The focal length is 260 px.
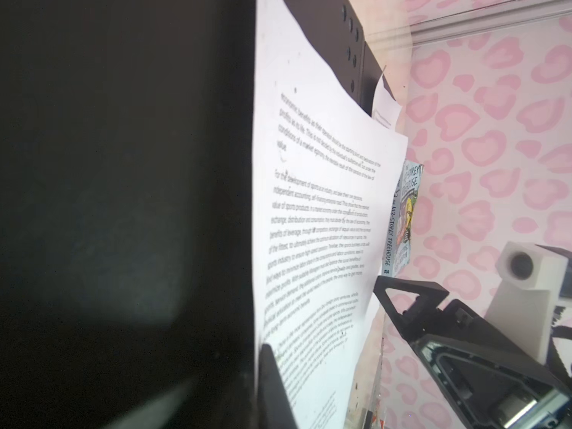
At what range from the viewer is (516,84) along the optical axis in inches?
21.90

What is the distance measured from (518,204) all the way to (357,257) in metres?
0.559

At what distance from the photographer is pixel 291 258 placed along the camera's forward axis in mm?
120

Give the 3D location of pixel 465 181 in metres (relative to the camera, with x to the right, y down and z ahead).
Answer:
(0.395, -0.069, 0.626)

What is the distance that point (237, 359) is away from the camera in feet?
0.293

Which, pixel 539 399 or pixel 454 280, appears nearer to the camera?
pixel 539 399

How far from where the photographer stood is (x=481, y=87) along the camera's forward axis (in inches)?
22.71

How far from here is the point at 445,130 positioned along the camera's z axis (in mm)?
619

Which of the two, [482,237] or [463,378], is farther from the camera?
[482,237]

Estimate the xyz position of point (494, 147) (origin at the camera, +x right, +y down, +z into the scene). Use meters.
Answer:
(0.431, -0.132, 0.592)

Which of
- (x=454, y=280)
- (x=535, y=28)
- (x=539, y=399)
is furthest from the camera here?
(x=454, y=280)

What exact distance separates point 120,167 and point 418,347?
0.726 feet

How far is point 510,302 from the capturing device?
0.800 feet

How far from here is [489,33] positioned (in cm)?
55.4

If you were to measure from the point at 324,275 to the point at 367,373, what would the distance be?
1.420 ft

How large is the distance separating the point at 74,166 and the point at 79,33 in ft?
0.066

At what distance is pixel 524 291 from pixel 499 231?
472 mm

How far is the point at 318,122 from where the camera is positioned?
129mm

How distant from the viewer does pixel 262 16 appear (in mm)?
78

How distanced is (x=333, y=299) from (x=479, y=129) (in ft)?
1.952

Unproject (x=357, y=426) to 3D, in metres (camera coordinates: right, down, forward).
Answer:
(0.115, 0.329, 0.445)

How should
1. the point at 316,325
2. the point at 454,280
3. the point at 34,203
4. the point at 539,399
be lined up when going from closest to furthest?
1. the point at 34,203
2. the point at 316,325
3. the point at 539,399
4. the point at 454,280

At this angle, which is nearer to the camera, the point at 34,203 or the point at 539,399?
the point at 34,203
